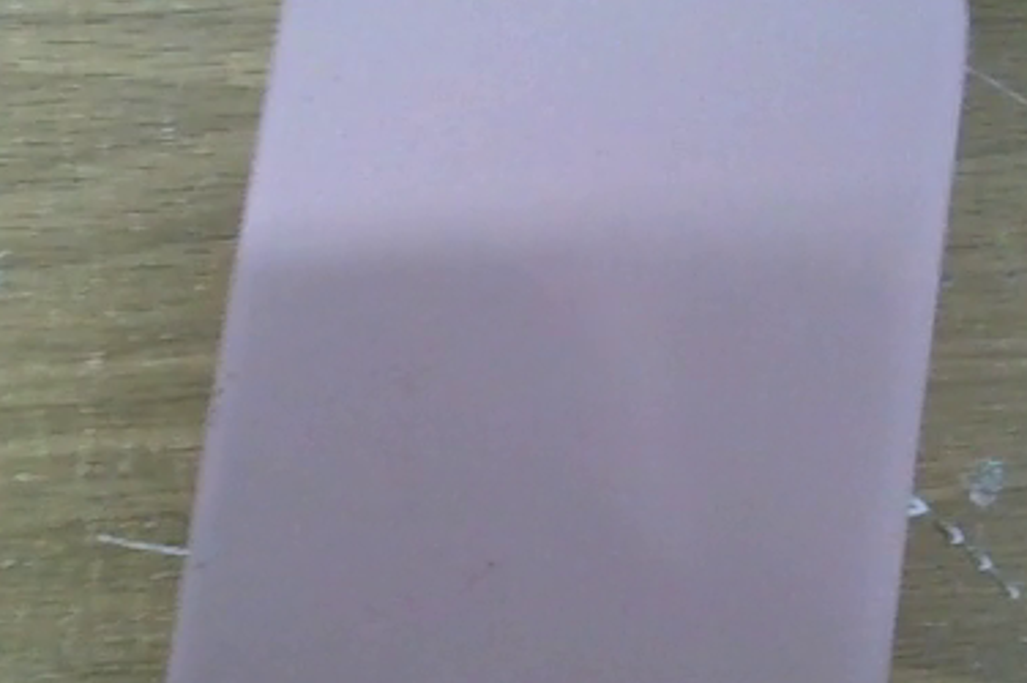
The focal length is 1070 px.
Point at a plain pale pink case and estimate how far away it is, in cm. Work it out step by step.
Position in the image: (561, 517)
Opposite edges: (200, 467), (900, 568)
Apparent size = sqrt((900 - 200)**2 + (568 - 467)**2) = 707 px
True size ~ 6.7 cm
Distance from the camera = focal length * true size / apparent size = 1070 * 6.7 / 707 = 10.1 cm
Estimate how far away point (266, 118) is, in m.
0.10
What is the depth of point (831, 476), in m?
0.10
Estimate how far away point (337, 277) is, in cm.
10.2
